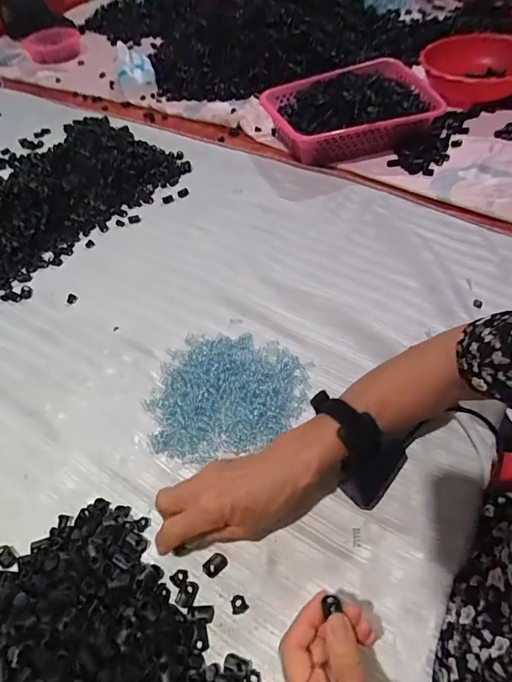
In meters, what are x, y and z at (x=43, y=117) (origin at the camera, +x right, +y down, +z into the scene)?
(-0.490, -0.517, 0.956)

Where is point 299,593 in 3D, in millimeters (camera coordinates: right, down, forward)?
(38, 220, 360)

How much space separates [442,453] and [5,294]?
61.6 centimetres

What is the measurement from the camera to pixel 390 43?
1222mm

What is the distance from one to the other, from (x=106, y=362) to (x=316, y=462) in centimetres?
30.5

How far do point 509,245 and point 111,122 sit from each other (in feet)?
2.865

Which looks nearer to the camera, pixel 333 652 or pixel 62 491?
pixel 333 652

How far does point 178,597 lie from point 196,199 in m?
0.608

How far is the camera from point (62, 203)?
2.270 feet

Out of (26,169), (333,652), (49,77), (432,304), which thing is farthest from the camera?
(49,77)

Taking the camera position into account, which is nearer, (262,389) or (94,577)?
(94,577)

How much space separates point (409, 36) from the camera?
1201mm

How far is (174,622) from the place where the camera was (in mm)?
345

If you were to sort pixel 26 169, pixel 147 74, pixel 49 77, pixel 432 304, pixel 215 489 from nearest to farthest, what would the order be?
pixel 215 489 → pixel 432 304 → pixel 26 169 → pixel 147 74 → pixel 49 77

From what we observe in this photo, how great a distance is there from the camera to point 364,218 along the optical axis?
67.9 cm

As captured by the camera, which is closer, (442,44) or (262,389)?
(262,389)

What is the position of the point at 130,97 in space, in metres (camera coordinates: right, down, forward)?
(-0.301, -0.584, 0.991)

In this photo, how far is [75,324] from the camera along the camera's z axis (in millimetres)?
570

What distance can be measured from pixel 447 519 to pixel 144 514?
292 millimetres

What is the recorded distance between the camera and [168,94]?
3.349 feet

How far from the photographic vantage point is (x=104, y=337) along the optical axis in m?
0.552

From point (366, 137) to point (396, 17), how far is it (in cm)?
124.8

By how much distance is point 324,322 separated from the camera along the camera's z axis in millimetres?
544
